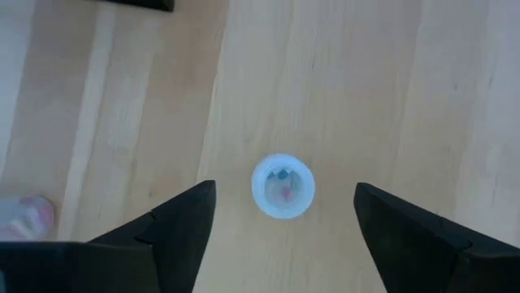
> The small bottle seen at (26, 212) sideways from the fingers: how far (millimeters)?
169mm to the left.
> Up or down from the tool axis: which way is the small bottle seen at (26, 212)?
Move down.
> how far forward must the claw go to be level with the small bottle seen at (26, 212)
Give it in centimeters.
Close to 5.3cm.
